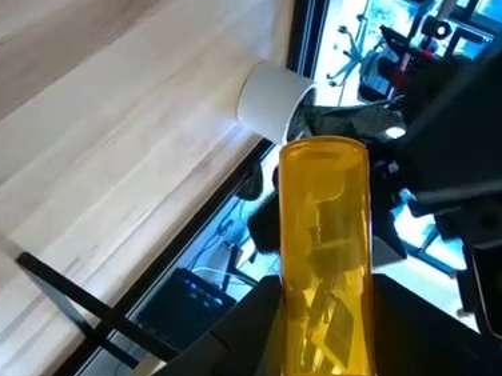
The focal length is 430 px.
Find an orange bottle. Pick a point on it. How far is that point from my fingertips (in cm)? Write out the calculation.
Where the fingertips would meet: at (329, 293), depth: about 10.9 cm
Orange bottle: at (322, 267), depth: about 9.7 cm
Ahead = object depth - fingertip depth = 9.7 - 10.9 = -1.2 cm
Right of the fingertips: about -0.3 cm
Down from the fingertips: about -0.8 cm
Distance = sqrt(ahead^2 + right^2 + down^2) = sqrt((-1.2)^2 + (-0.3)^2 + (-0.8)^2) = 1.5 cm
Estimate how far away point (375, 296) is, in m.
0.094
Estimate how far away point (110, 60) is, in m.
0.325
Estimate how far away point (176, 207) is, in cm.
55.6
